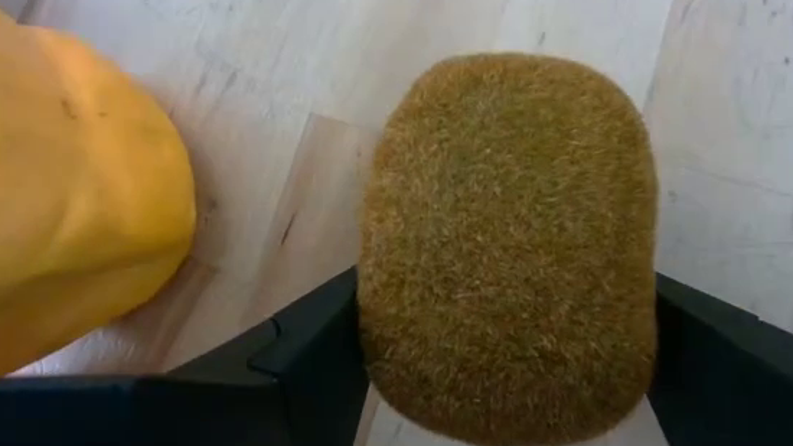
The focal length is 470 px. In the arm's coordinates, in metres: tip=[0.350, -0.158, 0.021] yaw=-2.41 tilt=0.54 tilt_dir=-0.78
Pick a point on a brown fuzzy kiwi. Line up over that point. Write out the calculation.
Brown fuzzy kiwi: pixel (505, 244)
Where the gripper would land: (501, 279)
Error right in the image ≈ -0.001 m
Error up in the image ≈ 0.005 m
Image right, in the arm's axes = (cos(yaw), sin(yaw)) = (cos(-2.41), sin(-2.41)) = (-0.744, -0.668)
Image up, in the arm's axes = (-sin(yaw), cos(yaw)) = (0.668, -0.744)
Move = error right × image right + error up × image up = -0.001 × (-0.744, -0.668) + 0.005 × (0.668, -0.744) = (0.004, -0.003) m
New position = tip + move = (0.350, -0.158) + (0.004, -0.003) = (0.354, -0.161) m
Length of the move = √(0.004² + (-0.003)²) = 0.005 m
Lined up before the move (within 0.02 m)? 0.005 < 0.02, so yes
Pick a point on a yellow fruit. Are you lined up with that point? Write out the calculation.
Yellow fruit: pixel (72, 201)
Where the gripper would land: (501, 279)
Error right in the image ≈ -0.079 m
Error up in the image ≈ 0.013 m
Image right, in the arm's axes = (cos(yaw), sin(yaw)) = (cos(-2.41), sin(-2.41)) = (-0.744, -0.668)
Image up, in the arm's axes = (-sin(yaw), cos(yaw)) = (0.668, -0.744)
Move = error right × image right + error up × image up = -0.079 × (-0.744, -0.668) + 0.013 × (0.668, -0.744) = (0.067, 0.043) m
New position = tip + move = (0.350, -0.158) + (0.067, 0.043) = (0.417, -0.115) m
Length of the move = √(0.067² + 0.043²) = 0.080 m
Lined up (within 0.02 m)? 0.080 ≥ 0.02, so no
